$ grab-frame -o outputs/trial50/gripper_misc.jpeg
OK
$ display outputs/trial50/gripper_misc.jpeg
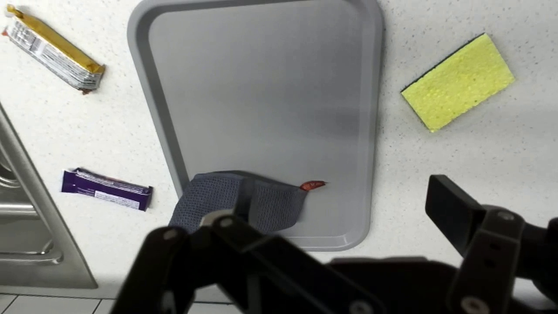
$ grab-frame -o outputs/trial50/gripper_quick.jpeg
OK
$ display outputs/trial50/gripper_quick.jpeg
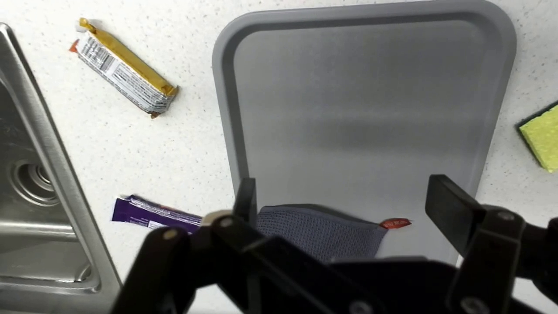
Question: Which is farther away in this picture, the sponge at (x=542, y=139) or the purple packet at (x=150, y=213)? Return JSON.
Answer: {"value": "purple packet"}

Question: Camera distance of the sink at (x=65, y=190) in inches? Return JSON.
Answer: {"value_in": 18.7}

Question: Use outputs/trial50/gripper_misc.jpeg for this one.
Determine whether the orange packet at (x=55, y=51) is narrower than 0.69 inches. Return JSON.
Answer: {"value": false}

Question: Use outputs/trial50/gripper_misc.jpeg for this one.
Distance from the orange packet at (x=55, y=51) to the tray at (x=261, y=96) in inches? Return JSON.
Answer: {"value_in": 10.3}

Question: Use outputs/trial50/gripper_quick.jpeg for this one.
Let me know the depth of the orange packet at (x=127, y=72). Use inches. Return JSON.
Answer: {"value_in": 13.7}

